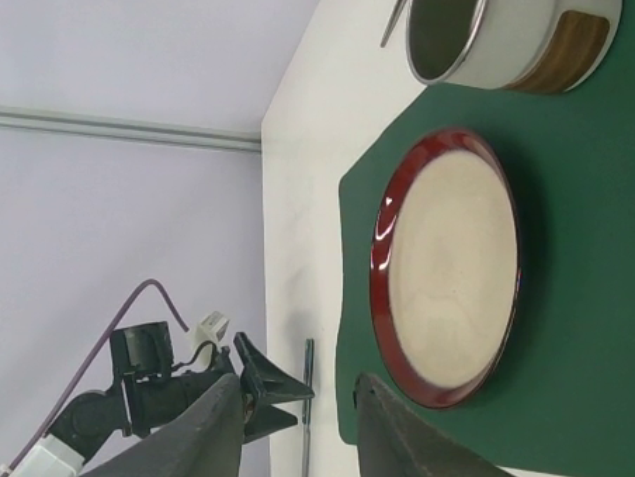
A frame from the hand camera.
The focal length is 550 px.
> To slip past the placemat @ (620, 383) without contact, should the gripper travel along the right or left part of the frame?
left
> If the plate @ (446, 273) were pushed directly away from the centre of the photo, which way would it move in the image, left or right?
right
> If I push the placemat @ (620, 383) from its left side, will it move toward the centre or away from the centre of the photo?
away from the centre
